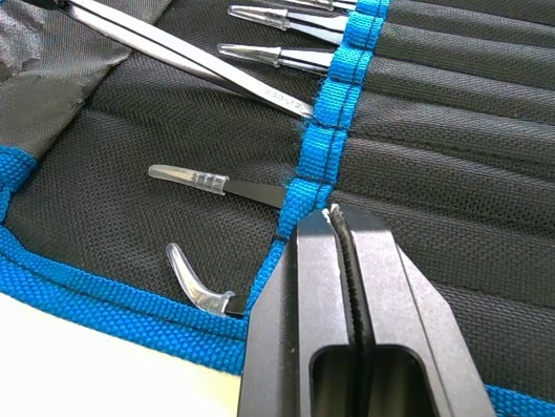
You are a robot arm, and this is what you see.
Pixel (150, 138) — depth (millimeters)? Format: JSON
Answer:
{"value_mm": 126}
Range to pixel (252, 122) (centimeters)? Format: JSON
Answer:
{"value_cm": 12.4}
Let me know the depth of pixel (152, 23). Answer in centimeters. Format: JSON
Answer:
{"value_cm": 15.7}
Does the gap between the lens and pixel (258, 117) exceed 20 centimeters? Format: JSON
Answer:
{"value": false}
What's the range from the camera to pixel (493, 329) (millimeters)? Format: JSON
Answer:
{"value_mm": 91}
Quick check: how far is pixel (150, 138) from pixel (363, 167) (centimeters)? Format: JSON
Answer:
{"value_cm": 6.5}
